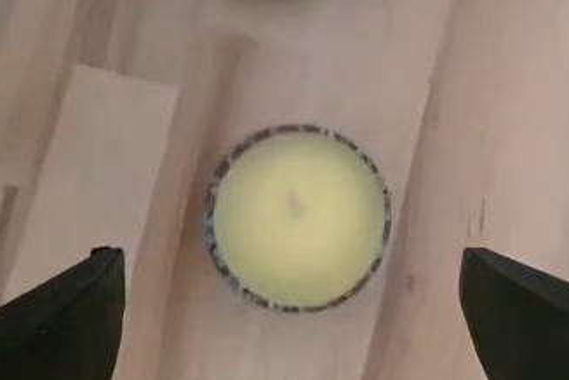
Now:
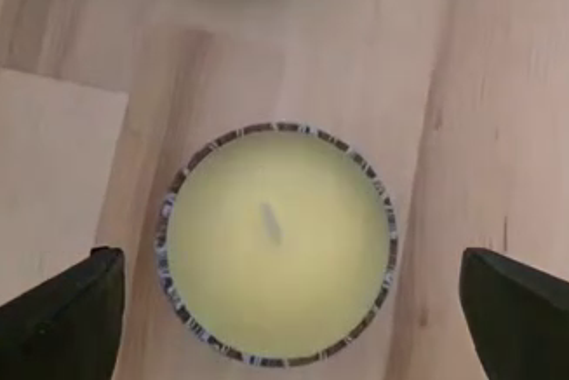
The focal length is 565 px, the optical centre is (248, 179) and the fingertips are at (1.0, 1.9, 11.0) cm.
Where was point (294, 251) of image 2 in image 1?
[310, 228]
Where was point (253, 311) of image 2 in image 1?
[276, 270]
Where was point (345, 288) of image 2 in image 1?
[347, 257]
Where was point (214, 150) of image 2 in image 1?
[252, 145]
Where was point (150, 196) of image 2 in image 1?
[195, 175]
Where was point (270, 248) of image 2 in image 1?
[292, 225]
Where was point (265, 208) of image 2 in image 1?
[289, 194]
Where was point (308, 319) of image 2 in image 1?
[318, 279]
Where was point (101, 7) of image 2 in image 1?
[159, 13]
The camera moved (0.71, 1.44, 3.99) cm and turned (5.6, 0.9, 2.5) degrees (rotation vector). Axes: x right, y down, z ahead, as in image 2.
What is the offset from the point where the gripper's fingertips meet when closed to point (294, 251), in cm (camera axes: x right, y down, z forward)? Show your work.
In image 1: (310, 228)
Lens distortion: small
Corrected for the turn = (310, 228) rotated by (-5.6, -0.9, -2.5) degrees = (305, 282)
Parallax in y = 282 - 251 = 31 px
Pixels from centre = 282 - 179 = 103 px
Depth = (focal length * move down - pixels from centre * move ahead) / parallax = (565 * 1.44 - 103 * 3.99) / 31 = (813.6 - 410.97) / 31 = 402.63 / 31 = 13.0 cm
Right of the camera = (x - centre x) * depth / focal length = (294 - 248) * 13.0 / 565 = 1.1 cm
Down from the camera = (y - centre y) * depth / focal length = (251 - 179) * 13.0 / 565 = 1.7 cm
From the fingertips = (right, down, depth) - fingertips = (1.1, 1.7, 13.0) - (1.0, 1.9, 11.0) = (0.1, -0.2, 2.0) cm
If I closed now, would that point be between the fingertips? no
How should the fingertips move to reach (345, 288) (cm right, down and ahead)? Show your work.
In image 1: (347, 257)
Lens distortion: small
Corrected for the turn = (347, 257) rotated by (-5.6, -0.9, -2.5) degrees = (344, 310)
Parallax in y = 310 - 288 = 22 px
Pixels from centre = 310 - 179 = 131 px
Depth = (focal length * move down - pixels from centre * move ahead) / parallax = (565 * 1.44 - 131 * 3.99) / 22 = (813.6 - 522.69) / 22 = 290.91 / 22 = 13.2 cm
Right of the camera = (x - centre x) * depth / focal length = (345 - 248) * 13.2 / 565 = 2.3 cm
Down from the camera = (y - centre y) * depth / focal length = (288 - 179) * 13.2 / 565 = 2.5 cm
From the fingertips = (right, down, depth) - fingertips = (2.3, 2.5, 13.2) - (1.0, 1.9, 11.0) = (1.3, 0.6, 2.2) cm
If I closed now, would that point be between the fingertips? no
